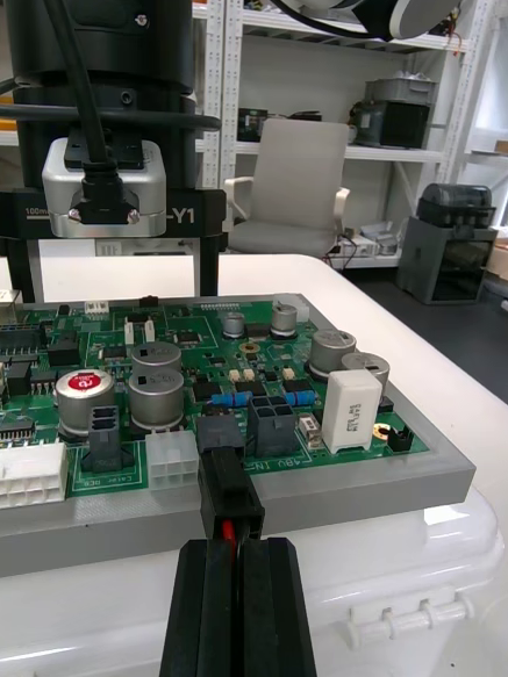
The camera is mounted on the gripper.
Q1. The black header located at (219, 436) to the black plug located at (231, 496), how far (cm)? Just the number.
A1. 2.3

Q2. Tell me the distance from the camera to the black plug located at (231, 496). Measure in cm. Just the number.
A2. 11.2

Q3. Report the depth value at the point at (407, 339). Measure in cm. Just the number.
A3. 58.7

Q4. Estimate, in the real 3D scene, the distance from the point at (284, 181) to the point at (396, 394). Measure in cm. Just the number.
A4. 211.9

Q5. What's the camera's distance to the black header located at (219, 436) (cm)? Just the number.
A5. 13.1

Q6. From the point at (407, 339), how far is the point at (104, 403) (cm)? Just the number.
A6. 50.4

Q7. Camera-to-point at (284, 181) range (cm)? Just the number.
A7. 215.6

